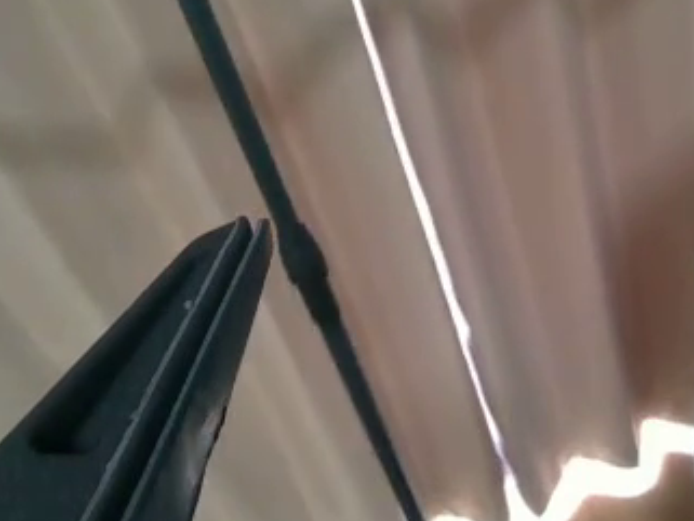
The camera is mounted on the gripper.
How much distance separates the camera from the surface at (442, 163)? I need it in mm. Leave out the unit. 814
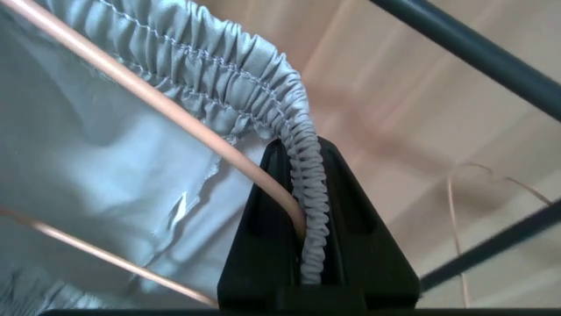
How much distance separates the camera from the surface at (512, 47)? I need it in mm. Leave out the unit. 465
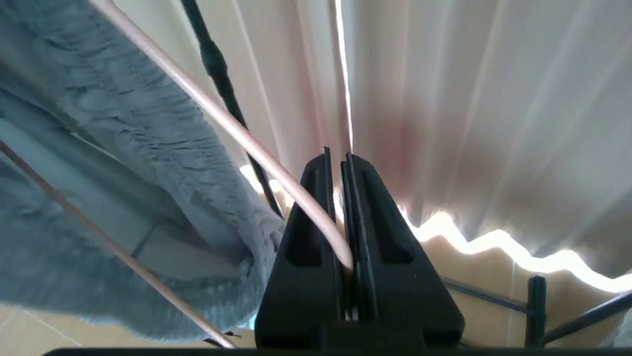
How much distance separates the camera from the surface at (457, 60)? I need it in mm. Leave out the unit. 610
